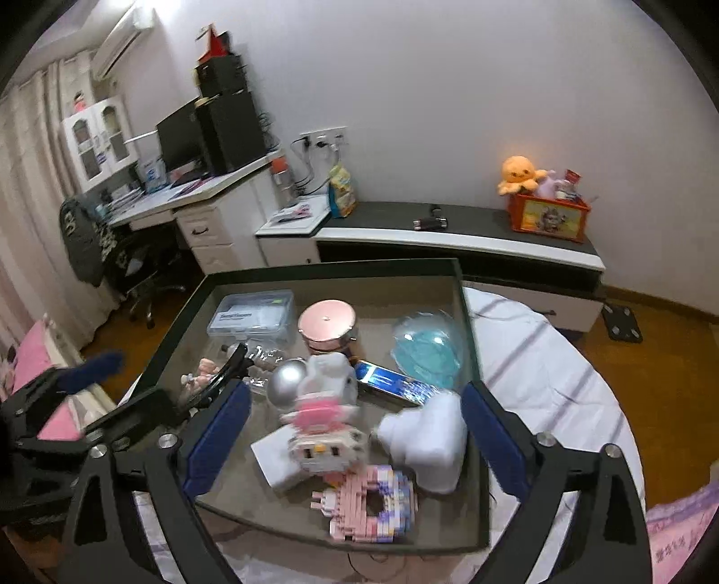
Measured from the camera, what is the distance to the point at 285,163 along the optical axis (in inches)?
47.05

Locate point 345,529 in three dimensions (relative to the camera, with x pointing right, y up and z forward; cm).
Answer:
(-0.5, -12.6, 12.1)

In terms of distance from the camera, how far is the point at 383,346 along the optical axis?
25.2cm

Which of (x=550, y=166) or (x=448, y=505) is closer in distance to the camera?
(x=448, y=505)

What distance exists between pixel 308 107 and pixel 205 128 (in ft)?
1.590

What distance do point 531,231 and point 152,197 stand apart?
2134mm

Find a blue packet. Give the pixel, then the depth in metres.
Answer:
(391,382), 0.205 metres

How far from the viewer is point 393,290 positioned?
27.3cm

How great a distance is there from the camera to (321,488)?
164mm

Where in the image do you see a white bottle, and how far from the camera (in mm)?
[427, 442], 135 mm

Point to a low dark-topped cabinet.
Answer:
(449,229)

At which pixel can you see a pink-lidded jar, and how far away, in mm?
(325, 325), 209 mm

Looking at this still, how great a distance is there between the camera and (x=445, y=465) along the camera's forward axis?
13.0cm

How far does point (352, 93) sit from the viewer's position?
36.97 inches

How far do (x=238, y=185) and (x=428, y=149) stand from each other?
831 millimetres

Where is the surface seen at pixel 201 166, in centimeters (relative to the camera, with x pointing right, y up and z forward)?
(-90.4, 84.4, 131.4)

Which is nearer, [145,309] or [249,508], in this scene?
[249,508]

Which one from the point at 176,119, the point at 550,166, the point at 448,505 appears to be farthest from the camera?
the point at 176,119

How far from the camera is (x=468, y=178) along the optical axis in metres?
1.048

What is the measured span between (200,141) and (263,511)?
1.337 m

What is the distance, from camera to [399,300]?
0.913ft

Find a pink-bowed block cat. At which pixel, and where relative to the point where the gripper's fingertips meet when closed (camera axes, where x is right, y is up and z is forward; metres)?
(321, 418), offset (-0.020, -0.028, 0.025)

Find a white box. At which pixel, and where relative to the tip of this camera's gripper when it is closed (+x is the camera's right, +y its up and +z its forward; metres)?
(281, 457), offset (-0.050, -0.065, 0.035)
